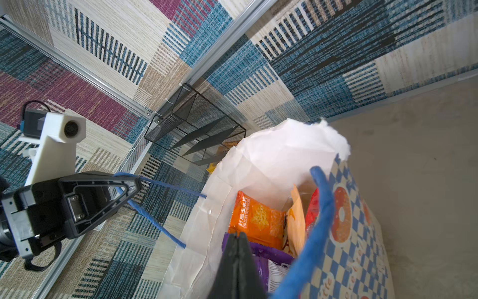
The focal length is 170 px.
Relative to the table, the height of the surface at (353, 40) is 6.8 in.
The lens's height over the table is 17.4 in.
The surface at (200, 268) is 9.8 in above the table.
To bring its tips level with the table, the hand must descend 14.4 in.
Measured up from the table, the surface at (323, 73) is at 5.1 in.
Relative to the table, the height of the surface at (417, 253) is 0.0 in.
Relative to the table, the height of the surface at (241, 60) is 11.5 in.
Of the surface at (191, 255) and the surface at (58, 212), the surface at (58, 212) is higher.
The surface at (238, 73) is 10.5 in above the table.
